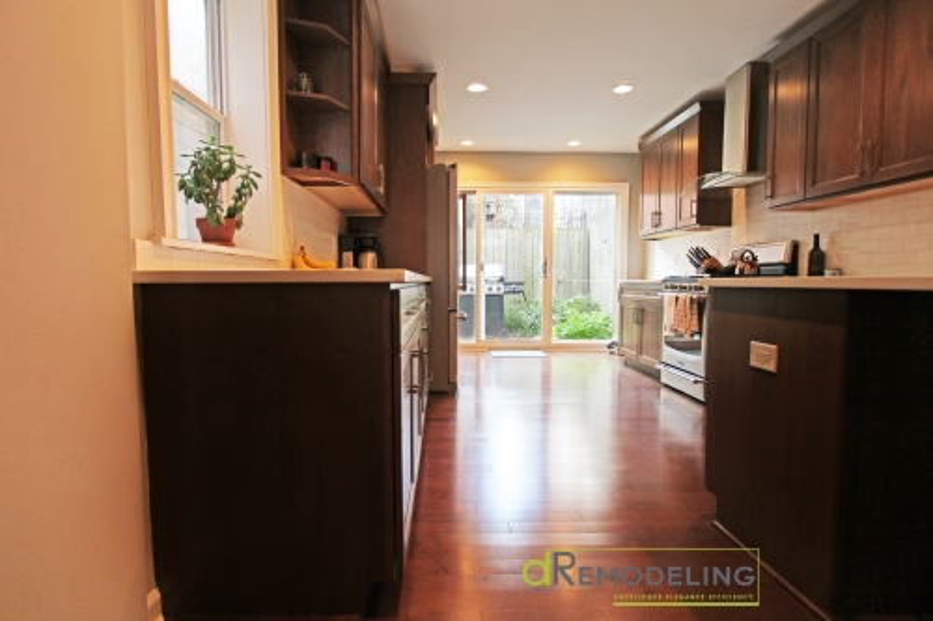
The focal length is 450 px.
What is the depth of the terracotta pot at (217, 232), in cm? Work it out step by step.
Edge pixels: (196, 225), (236, 225)
Actual size ≈ 14.2 cm
Apparent size = 236 - 196 = 40 px
Depth = focal length × actual size / apparent size = 450 × 14.2 / 40 = 159.8 cm
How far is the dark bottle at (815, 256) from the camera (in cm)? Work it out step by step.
Edge pixels: (816, 233), (816, 276)
Actual size ≈ 30.4 cm
Apparent size = 276 - 233 = 43 px
Depth = focal length × actual size / apparent size = 450 × 30.4 / 43 = 318.1 cm
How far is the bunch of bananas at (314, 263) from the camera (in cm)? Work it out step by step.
Edge pixels: (291, 262), (335, 263)
Actual size ≈ 21.4 cm
Apparent size = √((335 - 291)² + (263 - 262)²) = 44 px
Depth = focal length × actual size / apparent size = 450 × 21.4 / 44 = 218.9 cm
